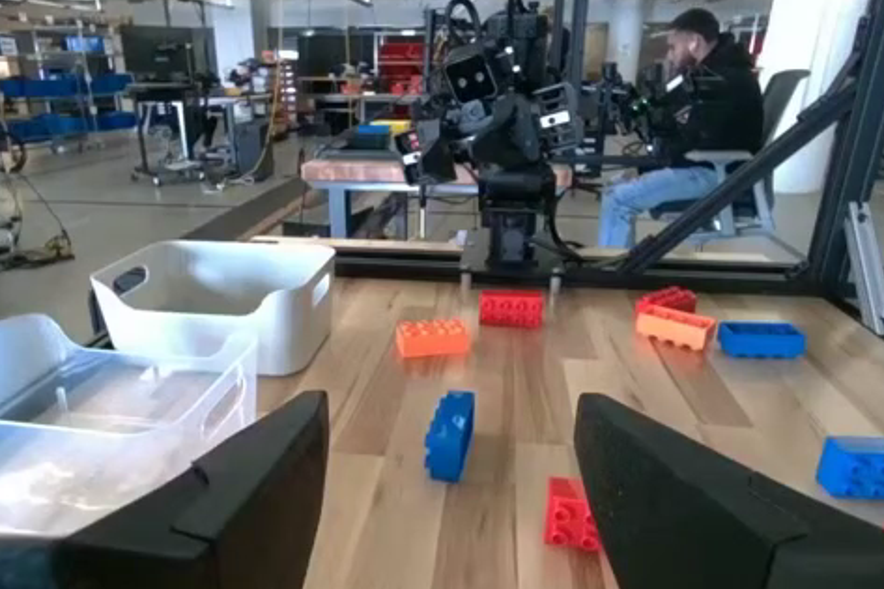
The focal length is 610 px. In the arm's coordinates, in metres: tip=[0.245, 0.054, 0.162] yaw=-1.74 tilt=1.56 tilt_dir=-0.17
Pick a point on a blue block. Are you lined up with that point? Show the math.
Blue block: at (875, 468)
Spot straight below the gripper: below the image
Error right in the image ≈ 0.264 m
Error up in the image ≈ 0.205 m
Image right, in the arm's axes = (cos(yaw), sin(yaw)) = (cos(-1.74), sin(-1.74)) = (-0.168, -0.986)
Image up, in the arm's axes = (-sin(yaw), cos(yaw)) = (0.986, -0.168)
Move = error right * image right + error up * image up = 0.264 * (-0.168, -0.986) + 0.205 * (0.986, -0.168) = (0.158, -0.295) m
New position = tip + move = (0.245, 0.054) + (0.158, -0.295) = (0.403, -0.241) m
Distance to move = sqrt(0.158^2 + (-0.295)^2) = 0.335 m
Lined up (within 0.02 m)? 0.335 >= 0.02, so no
